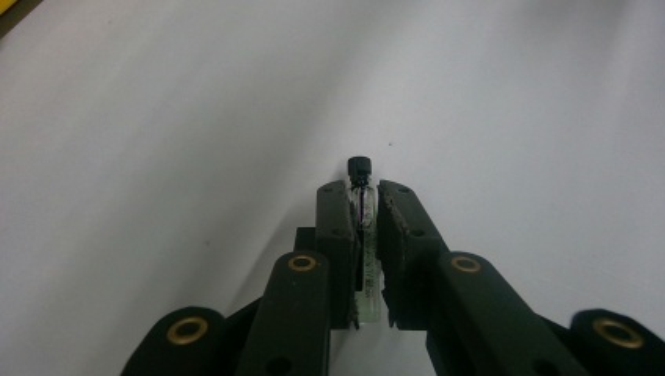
<question>Not the pixel distance, the real one: how far is point x=185, y=124 from the small black cap at pixel x=359, y=166 (inches)? Leave out the unit.</question>
<answer>2.9</answer>
<question>Could you estimate how far the small black cap at pixel x=359, y=166 is from the camera (inches)? Leave out the unit.</question>
<answer>3.9</answer>
<question>Could you estimate how far point x=439, y=301 is from the camera (inches)? Leave out the unit.</question>
<answer>2.7</answer>
<question>Looking at this photo, what's the depth of point x=455, y=350 (inches)? Leave out the unit.</question>
<answer>2.4</answer>
<question>How far is it from point x=439, y=301 over to point x=47, y=58 (inches)? Leave out the unit.</question>
<answer>6.7</answer>
